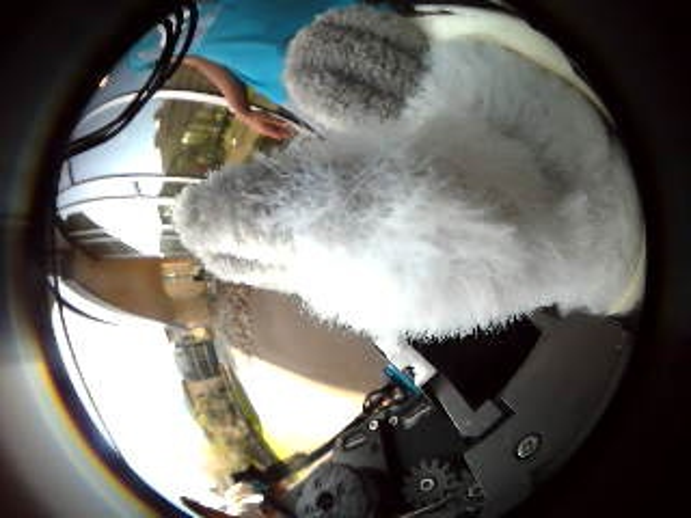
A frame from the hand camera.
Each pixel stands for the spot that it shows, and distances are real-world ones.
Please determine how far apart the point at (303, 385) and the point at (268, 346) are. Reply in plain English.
Roughly 1.28 meters.

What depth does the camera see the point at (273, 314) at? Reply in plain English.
I'd say 2.77 meters.

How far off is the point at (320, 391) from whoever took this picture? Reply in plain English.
Maybe 1.91 meters.

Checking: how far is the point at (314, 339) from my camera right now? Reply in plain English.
Depth: 1.95 meters.

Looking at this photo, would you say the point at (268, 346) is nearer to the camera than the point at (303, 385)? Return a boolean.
False

